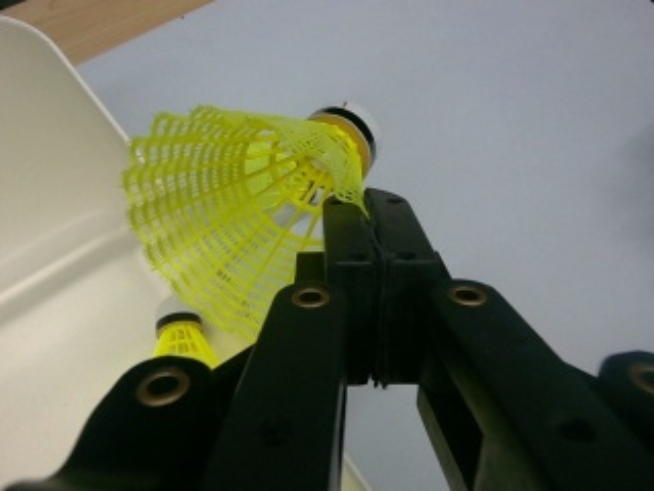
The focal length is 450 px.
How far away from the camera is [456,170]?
34.9 centimetres

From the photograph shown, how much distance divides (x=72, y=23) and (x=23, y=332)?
0.803 ft

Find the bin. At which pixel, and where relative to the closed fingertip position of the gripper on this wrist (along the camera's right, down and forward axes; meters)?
(19, 258), offset (-0.200, 0.013, 0.172)

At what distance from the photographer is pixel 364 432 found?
27.3 centimetres

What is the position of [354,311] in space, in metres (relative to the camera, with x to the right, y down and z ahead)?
(0.005, 0.013, 0.087)

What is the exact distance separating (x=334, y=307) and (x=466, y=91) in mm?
355

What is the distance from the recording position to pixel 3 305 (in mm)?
269

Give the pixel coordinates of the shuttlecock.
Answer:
(236, 215)

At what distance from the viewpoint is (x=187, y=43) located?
0.358 metres

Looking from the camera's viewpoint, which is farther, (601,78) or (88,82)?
(601,78)

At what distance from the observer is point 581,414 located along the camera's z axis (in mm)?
53

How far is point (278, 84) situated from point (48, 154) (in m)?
0.179

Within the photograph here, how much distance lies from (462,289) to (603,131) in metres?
0.388

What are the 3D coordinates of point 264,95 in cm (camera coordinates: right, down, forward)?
(-4.9, -11.9, 35.0)

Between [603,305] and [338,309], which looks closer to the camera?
[338,309]

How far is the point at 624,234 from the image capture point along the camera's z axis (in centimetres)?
34.8

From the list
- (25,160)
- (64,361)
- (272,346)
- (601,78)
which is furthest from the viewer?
(601,78)

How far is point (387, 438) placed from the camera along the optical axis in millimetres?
274

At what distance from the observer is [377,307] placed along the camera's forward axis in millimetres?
87
